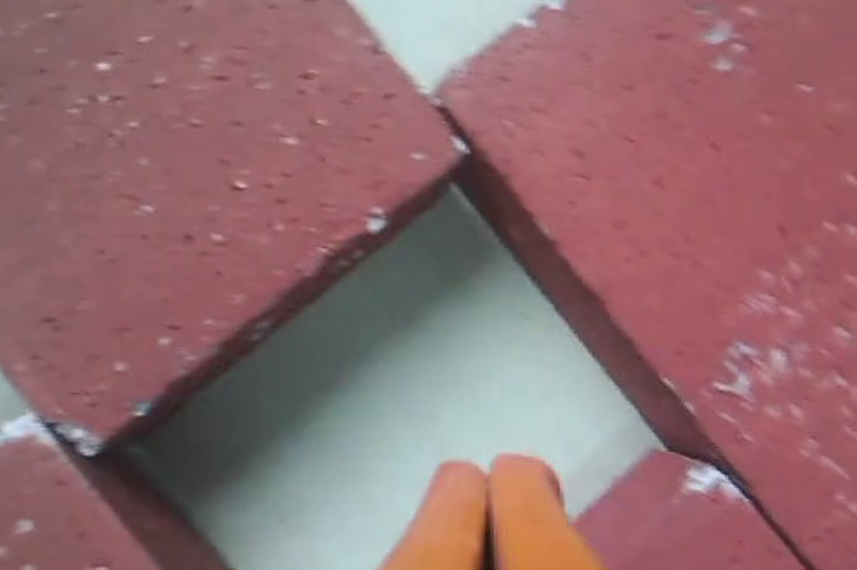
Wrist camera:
Q1. How far should the end effector advance along its axis to be level with the speckled brick at (188, 136)?
A: 0.11 meters B: 0.06 meters C: 0.21 meters D: 0.03 meters
A1. A

Q2. Sideways distance, fingertips to the speckled brick at (188, 136)?
A: left: 0.07 meters B: right: 0.07 meters
A2. A

Q3. How far do you have to raise or lower the gripper, in its own frame, to point straight at the speckled brick at (188, 136)?
A: up: 0.03 meters B: down: 0.03 meters
A3. A

